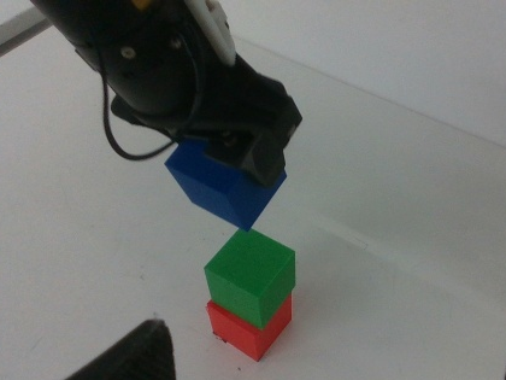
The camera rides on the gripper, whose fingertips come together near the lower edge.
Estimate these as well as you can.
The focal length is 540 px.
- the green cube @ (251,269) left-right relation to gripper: left
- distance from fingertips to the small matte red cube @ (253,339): 0.33 metres
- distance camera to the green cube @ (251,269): 0.40 metres
